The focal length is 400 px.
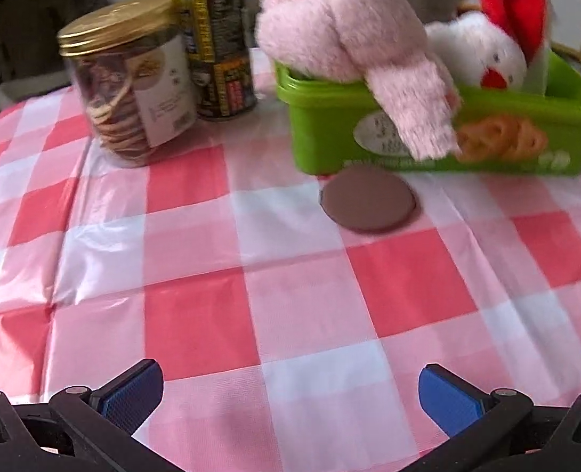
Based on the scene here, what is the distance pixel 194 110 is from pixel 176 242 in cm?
11.6

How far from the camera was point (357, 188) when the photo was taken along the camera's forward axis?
0.232 metres

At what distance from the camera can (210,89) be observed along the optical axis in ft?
0.931

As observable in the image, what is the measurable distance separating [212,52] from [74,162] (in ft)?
0.445

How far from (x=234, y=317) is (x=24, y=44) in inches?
64.42

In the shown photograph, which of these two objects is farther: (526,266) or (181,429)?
(526,266)

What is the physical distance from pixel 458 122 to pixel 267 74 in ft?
0.647

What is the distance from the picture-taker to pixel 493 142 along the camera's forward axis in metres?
0.232

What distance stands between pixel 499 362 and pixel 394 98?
0.446 feet

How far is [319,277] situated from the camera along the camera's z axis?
19.9cm

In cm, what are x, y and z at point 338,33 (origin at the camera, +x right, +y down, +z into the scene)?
(2.3, -9.9, 17.5)

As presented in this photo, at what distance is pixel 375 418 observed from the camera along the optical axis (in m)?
0.149

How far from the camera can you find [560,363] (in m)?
0.156

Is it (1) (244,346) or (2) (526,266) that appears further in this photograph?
(2) (526,266)

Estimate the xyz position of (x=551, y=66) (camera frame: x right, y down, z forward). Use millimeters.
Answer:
(230, -158, 276)

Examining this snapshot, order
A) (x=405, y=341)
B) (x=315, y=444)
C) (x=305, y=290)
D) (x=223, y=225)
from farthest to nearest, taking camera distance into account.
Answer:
1. (x=223, y=225)
2. (x=305, y=290)
3. (x=405, y=341)
4. (x=315, y=444)

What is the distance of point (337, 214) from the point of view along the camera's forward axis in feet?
0.725

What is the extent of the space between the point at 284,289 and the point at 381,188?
8.6 cm

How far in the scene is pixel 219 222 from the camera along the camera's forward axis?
22.7cm

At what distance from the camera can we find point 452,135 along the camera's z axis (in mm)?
179

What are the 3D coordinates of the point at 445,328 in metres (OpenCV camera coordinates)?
(0.074, 0.043, 0.175)

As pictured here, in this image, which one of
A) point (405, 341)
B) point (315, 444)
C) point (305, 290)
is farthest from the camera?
point (305, 290)
